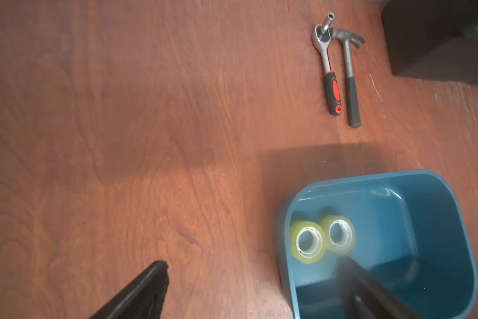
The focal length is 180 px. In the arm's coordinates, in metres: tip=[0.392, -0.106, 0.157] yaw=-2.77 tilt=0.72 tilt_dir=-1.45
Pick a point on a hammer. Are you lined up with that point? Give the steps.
Hammer: at (344, 35)
Going straight down, the gripper lands at: (230, 228)
Error right in the picture ≈ 0.192 m
Error up in the picture ≈ 0.299 m
Picture right, in the arm's axes = (cos(yaw), sin(yaw)) = (cos(-2.77), sin(-2.77)) = (-0.932, -0.363)
Picture up, in the arm's axes = (-sin(yaw), cos(yaw)) = (0.363, -0.932)
Move = error right × picture right + error up × picture up = 0.192 × (-0.932, -0.363) + 0.299 × (0.363, -0.932) = (-0.070, -0.348) m
New position = tip + move = (0.392, -0.106) + (-0.070, -0.348) = (0.322, -0.454) m
Length of the move = √((-0.070)² + (-0.348)²) = 0.355 m
Lined up (within 0.02 m)? 0.355 ≥ 0.02, so no
